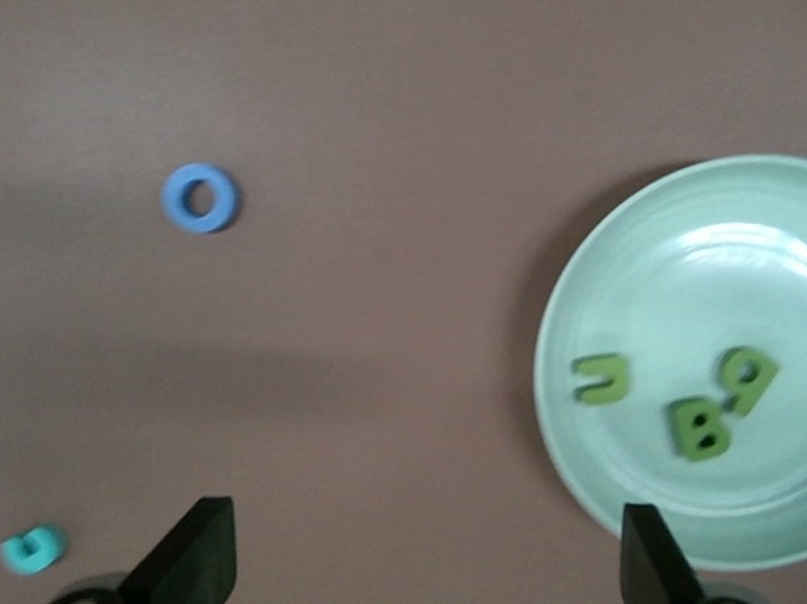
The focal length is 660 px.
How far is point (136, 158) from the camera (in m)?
0.317
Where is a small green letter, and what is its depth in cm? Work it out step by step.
Location: (607, 367)
Edges: (599, 355), (603, 402)
Size in the image = √((603 − 599)² + (402 − 355)²) = 47 px
Physical size ≈ 2.4 cm
Depth = focal length × physical size / size in the image = 660 × 2.4 / 47 = 33.7 cm
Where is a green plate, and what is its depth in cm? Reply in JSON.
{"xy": [780, 257], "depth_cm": 32.0}
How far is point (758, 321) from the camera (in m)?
0.325
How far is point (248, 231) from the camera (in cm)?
32.2
